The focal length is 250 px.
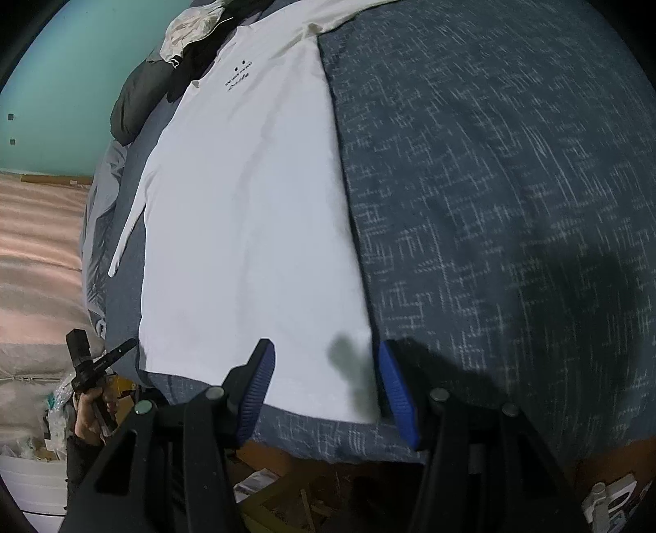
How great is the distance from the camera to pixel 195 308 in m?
0.27

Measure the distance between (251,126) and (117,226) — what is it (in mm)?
896

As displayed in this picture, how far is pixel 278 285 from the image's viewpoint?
0.18 metres

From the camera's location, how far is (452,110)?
0.11 metres

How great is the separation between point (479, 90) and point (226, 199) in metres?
0.26

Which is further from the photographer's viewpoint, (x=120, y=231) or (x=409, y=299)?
(x=120, y=231)

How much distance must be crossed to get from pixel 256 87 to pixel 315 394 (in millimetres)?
345

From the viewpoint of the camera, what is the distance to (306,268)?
167 mm

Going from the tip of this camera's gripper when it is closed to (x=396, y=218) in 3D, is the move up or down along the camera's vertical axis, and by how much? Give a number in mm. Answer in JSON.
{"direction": "up", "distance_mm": 71}

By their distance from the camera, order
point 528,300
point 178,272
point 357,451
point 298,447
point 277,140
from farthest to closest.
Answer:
point 178,272, point 277,140, point 298,447, point 357,451, point 528,300

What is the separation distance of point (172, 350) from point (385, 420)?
316 mm

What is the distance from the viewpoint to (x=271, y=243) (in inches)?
7.65

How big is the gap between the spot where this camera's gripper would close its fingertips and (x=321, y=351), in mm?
24

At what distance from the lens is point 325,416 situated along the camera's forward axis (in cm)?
14.3

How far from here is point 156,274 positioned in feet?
1.26

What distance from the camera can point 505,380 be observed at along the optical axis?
0.09 meters

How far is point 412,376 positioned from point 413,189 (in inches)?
3.82

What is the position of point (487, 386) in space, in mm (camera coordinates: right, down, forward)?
(74, 48, 92)

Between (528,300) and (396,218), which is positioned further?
(396,218)

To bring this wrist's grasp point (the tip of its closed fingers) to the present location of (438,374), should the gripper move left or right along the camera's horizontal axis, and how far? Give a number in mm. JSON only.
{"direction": "right", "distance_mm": 52}

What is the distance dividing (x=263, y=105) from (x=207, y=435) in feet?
1.01

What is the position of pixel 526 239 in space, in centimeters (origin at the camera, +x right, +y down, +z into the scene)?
(9.1, -2.0, 8.8)

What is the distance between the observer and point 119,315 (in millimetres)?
588

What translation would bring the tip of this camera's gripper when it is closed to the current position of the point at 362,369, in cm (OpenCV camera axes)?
(1.8, 1.1, 0.3)

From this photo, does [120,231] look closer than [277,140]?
No

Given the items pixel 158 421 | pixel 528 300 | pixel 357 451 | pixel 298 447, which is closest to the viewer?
pixel 158 421

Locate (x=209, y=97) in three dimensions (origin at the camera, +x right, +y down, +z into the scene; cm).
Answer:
(-21.3, -33.3, 33.0)
